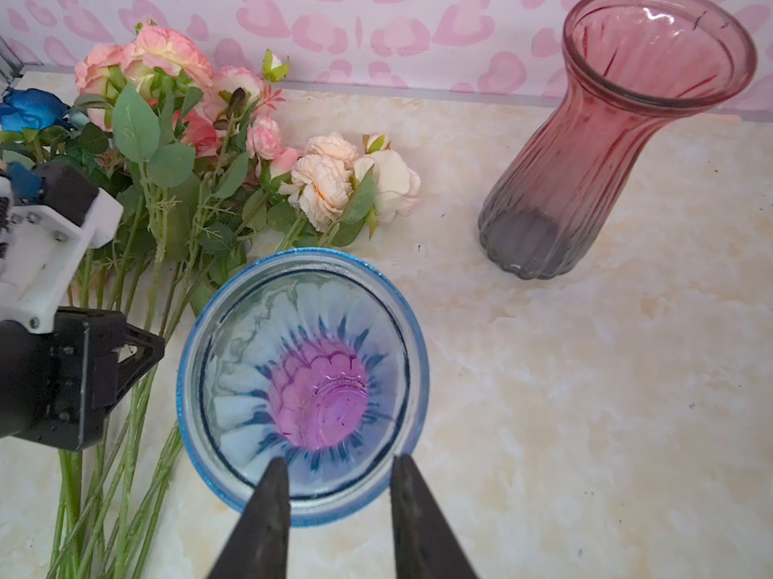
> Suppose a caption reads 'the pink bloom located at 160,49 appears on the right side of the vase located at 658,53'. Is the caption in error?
Yes
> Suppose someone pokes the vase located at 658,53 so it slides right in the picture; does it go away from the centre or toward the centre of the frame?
Away from the centre
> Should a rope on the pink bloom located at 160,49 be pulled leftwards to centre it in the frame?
No
